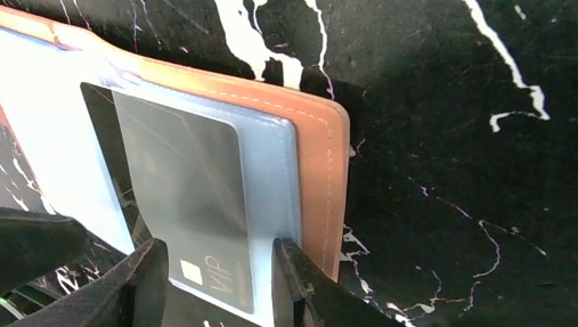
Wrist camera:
**Could you figure out which of the point at (127, 301) and the point at (181, 240) is farther away?**
point at (181, 240)

**Could you figure out which of the point at (513, 82) and the point at (262, 206) is farther away?**
point at (262, 206)

**Could you figure out which of the point at (483, 220) and the point at (40, 146) is farther away?**
point at (40, 146)

**What is the distance between the camera and the point at (395, 206) (centimetres)? Leave out the unit.**
12.4

